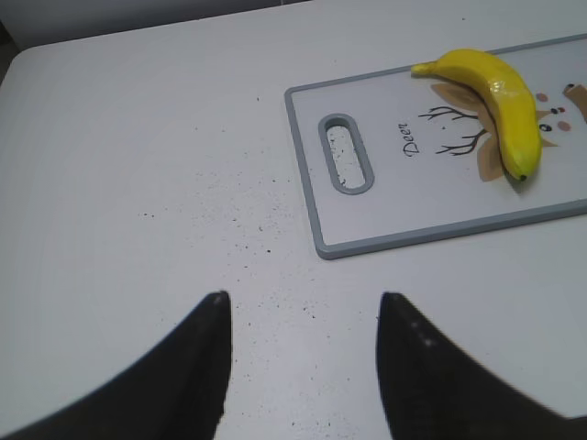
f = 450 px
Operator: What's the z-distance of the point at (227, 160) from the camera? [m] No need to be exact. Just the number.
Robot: 0.47
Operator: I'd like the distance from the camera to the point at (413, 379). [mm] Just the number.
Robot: 90
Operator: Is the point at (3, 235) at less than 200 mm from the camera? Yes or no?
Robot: no
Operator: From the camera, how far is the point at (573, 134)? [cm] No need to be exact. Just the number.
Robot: 43
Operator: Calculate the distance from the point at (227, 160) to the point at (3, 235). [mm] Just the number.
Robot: 228
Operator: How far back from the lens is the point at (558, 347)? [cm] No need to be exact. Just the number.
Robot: 32
